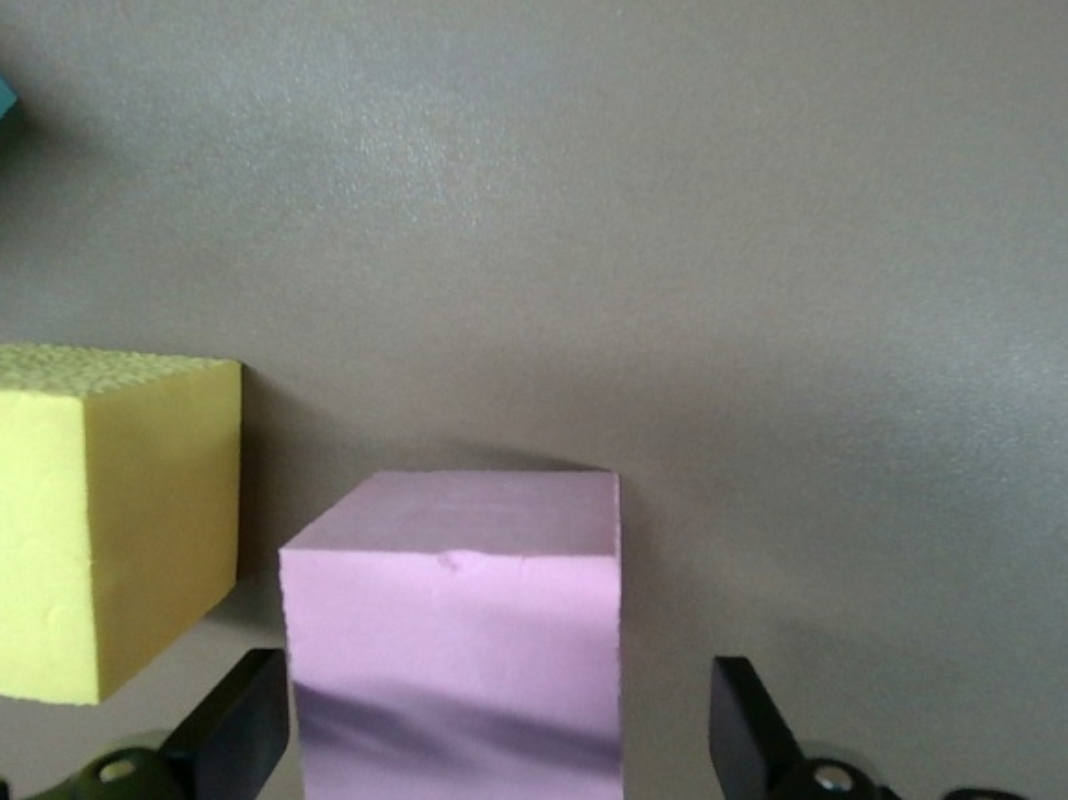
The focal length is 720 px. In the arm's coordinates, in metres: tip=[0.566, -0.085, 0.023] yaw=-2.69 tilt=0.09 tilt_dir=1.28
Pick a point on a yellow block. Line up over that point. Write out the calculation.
Yellow block: pixel (84, 516)
Where the gripper would land: (500, 691)
Offset right in the image ~ -0.074 m
Offset up in the image ~ 0.050 m
Image right, in the arm's axes = (cos(yaw), sin(yaw)) = (cos(-2.69), sin(-2.69)) = (-0.900, -0.436)
Image up, in the arm's axes = (-sin(yaw), cos(yaw)) = (0.436, -0.900)
Move = offset right * image right + offset up * image up = -0.074 * (-0.900, -0.436) + 0.050 * (0.436, -0.900) = (0.088, -0.013) m
Goal = tip + move = (0.566, -0.085) + (0.088, -0.013) = (0.654, -0.098) m
Length of the move = sqrt(0.088**2 + (-0.013)**2) = 0.089 m
Lined up before moving (within 0.02 m)? 0.089 >= 0.02, so no
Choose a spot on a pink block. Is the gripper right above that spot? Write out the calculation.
Pink block: pixel (456, 700)
Where the gripper would land: (500, 691)
Offset right in the image ~ -0.004 m
Offset up in the image ~ 0.015 m
Image right, in the arm's axes = (cos(yaw), sin(yaw)) = (cos(-2.69), sin(-2.69)) = (-0.900, -0.436)
Image up, in the arm's axes = (-sin(yaw), cos(yaw)) = (0.436, -0.900)
Move = offset right * image right + offset up * image up = -0.004 * (-0.900, -0.436) + 0.015 * (0.436, -0.900) = (0.010, -0.012) m
Goal = tip + move = (0.566, -0.085) + (0.010, -0.012) = (0.576, -0.097) m
Length of the move = sqrt(0.010**2 + (-0.012)**2) = 0.016 m
Lined up (within 0.02 m)? 0.016 < 0.02, so yes
